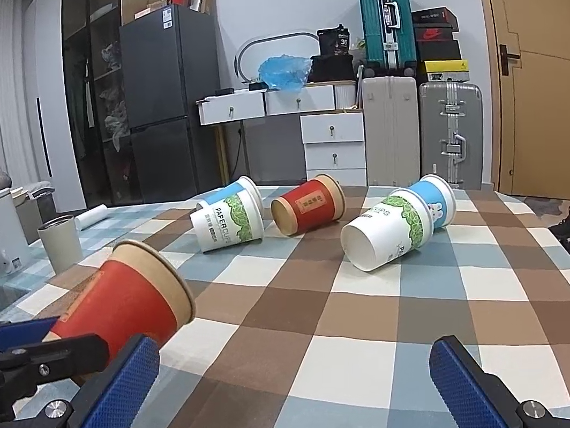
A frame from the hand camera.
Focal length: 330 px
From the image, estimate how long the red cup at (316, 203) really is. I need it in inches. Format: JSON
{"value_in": 4.1}
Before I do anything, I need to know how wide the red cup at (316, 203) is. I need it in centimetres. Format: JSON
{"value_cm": 6.2}
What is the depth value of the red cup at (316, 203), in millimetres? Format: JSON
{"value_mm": 440}
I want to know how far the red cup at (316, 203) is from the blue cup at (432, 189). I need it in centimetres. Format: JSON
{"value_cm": 15.6}
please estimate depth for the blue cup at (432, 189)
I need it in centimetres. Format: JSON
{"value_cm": 39.2}
